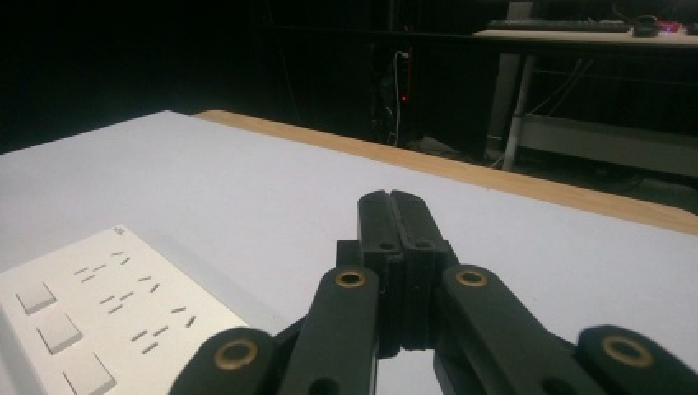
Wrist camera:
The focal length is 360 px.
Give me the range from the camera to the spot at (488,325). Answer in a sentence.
The spot at (488,325) lies at roughly 5.8 centimeters from the camera.
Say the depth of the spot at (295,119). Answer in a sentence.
In this image, the depth of the spot at (295,119) is roughly 179.0 centimeters.
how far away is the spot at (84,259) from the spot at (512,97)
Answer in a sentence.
The real-world distance between the spot at (512,97) and the spot at (84,259) is approximately 214.1 centimeters.
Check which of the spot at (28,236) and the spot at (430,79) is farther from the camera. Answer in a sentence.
Given the spot at (28,236) and the spot at (430,79), the farther one from the lens is the spot at (430,79).
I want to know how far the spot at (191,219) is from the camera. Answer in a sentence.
Along the camera's viewing axis, the spot at (191,219) is 35.2 centimeters out.
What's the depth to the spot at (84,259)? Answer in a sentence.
The depth of the spot at (84,259) is 26.1 centimeters.
